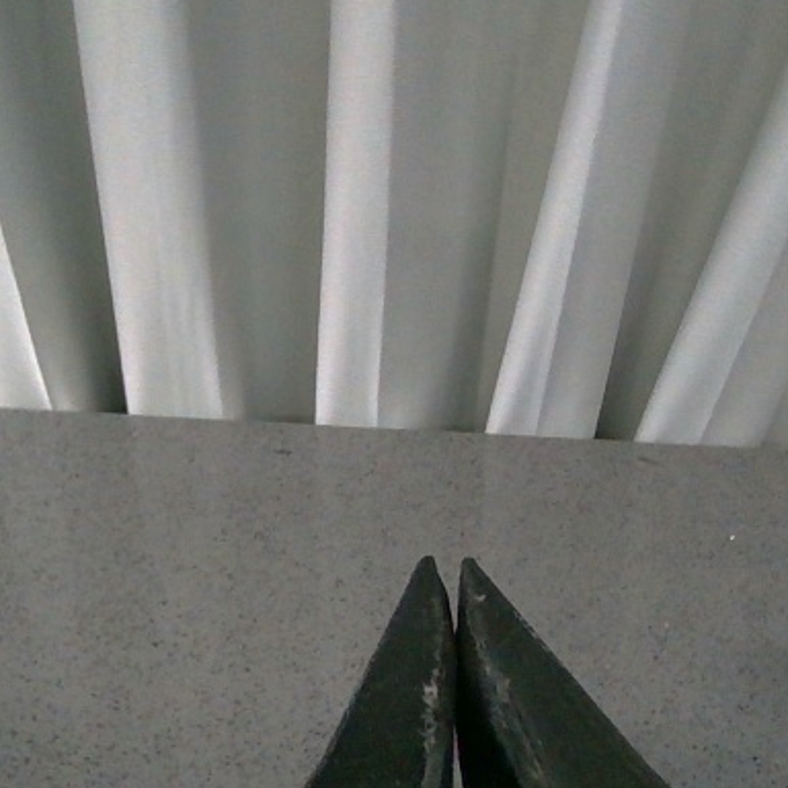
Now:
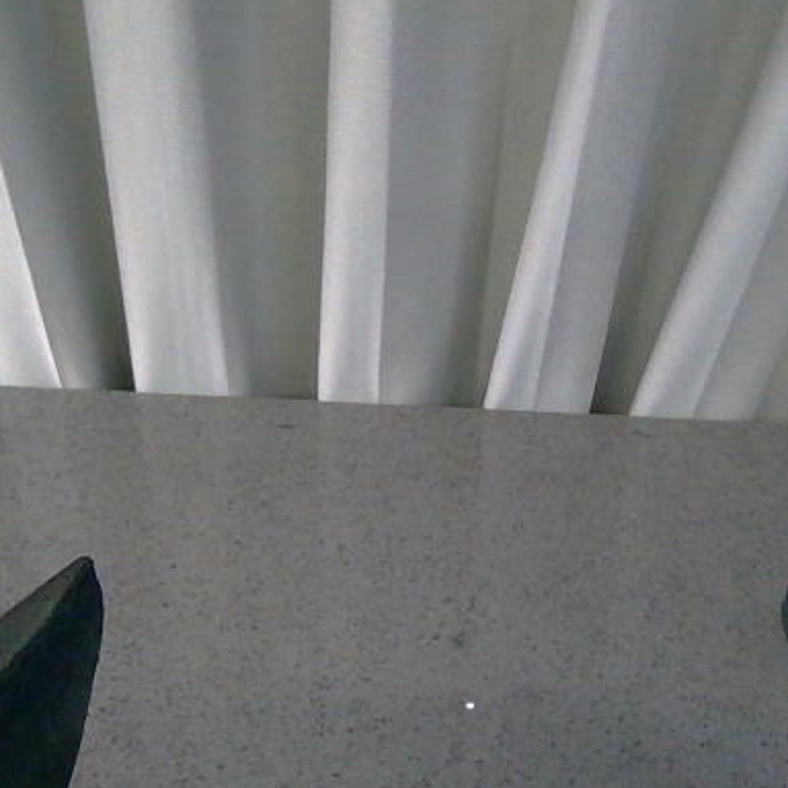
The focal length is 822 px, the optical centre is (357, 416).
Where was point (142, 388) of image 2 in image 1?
[134, 411]
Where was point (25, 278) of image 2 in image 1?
[14, 297]
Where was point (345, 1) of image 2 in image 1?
[346, 17]
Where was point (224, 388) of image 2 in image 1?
[219, 411]
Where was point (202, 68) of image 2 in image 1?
[197, 85]
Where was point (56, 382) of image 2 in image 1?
[46, 403]
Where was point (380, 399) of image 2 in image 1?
[379, 423]
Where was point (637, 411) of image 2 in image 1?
[642, 436]
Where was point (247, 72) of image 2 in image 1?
[243, 89]
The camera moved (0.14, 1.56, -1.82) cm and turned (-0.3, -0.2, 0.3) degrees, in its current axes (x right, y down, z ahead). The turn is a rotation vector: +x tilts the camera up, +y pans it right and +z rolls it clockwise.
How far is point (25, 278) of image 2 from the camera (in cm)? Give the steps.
Match in image 1: (14, 297)
Lens distortion: small
With the camera's turn undone = (14, 297) rotated by (0.3, 0.2, -0.3) degrees = (16, 295)
Shift in y = 295 - 278 = 17 px
Pixels from centre = 295 - 416 = -121 px
Depth = (focal length * move down - pixels from centre * move ahead) / shift = (822 * 1.56 - (-121) * (-1.82)) / 17 = (1282.32 - 220.22) / 17 = 1062.1 / 17 = 62.5 cm
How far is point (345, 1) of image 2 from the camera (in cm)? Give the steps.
Match in image 1: (346, 17)
Lens distortion: small
With the camera's turn undone = (346, 17) rotated by (0.3, 0.2, -0.3) degrees = (347, 12)
Shift in y = 12 - 1 = 11 px
Pixels from centre = 12 - 416 = -404 px
Depth = (focal length * move down - pixels from centre * move ahead) / shift = (822 * 1.56 - (-404) * (-1.82)) / 11 = (1282.32 - 735.28) / 11 = 547.04 / 11 = 49.7 cm
